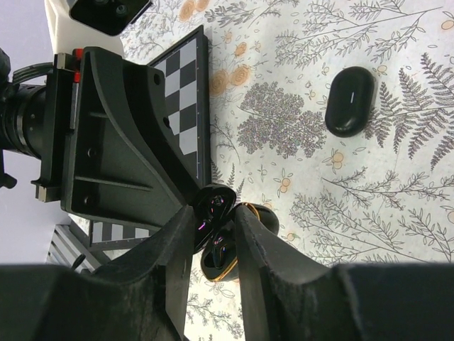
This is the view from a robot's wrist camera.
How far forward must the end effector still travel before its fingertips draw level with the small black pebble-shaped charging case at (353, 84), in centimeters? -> approximately 16.0 cm
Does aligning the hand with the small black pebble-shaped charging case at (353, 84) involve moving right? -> yes
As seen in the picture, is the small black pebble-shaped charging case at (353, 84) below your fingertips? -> no
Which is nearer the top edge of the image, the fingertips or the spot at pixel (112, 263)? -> the fingertips
